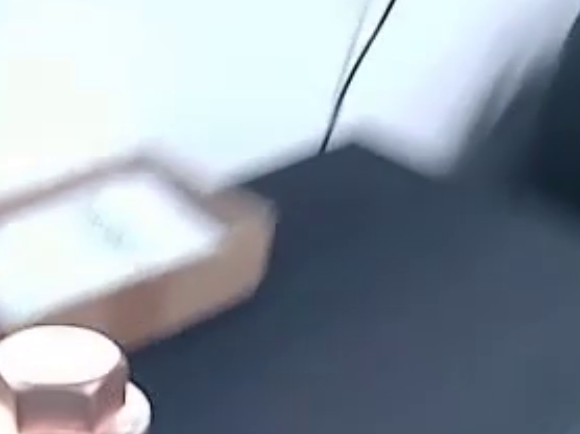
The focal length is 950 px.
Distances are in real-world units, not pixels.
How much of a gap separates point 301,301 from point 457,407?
0.126 meters

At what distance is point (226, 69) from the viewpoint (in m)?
0.689

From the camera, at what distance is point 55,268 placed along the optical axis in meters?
0.541

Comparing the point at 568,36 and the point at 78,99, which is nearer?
the point at 78,99

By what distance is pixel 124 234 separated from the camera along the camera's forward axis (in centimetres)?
59.3

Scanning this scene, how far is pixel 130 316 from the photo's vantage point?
0.549 metres

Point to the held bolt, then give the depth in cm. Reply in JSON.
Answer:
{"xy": [55, 416], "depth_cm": 10.8}

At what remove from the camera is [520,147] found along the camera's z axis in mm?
1095

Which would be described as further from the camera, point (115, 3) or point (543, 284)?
point (543, 284)

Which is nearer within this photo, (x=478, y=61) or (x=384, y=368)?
(x=384, y=368)

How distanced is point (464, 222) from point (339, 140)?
12.5 centimetres

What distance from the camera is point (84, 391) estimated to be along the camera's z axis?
108 mm

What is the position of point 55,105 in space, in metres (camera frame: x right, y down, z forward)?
(-0.142, -0.069, 0.572)

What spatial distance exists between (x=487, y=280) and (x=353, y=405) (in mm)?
208

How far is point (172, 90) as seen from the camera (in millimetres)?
652

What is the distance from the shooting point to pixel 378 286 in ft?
2.272

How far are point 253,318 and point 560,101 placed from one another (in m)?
0.535

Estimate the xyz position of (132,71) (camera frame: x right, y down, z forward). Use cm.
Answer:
(-10.0, -9.3, 61.2)
